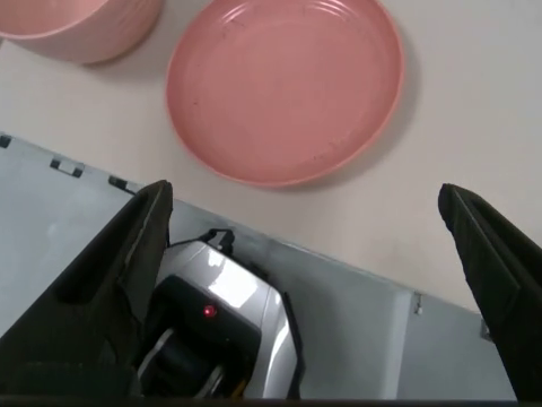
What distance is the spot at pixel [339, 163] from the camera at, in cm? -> 27.0 centimetres
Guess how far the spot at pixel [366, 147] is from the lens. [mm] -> 264 millimetres
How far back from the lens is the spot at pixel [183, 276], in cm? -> 89.4 centimetres
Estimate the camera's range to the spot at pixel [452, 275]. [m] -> 0.250 metres
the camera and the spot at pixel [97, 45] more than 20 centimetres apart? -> Yep
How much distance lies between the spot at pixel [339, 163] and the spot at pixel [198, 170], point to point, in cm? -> 11.5 centimetres
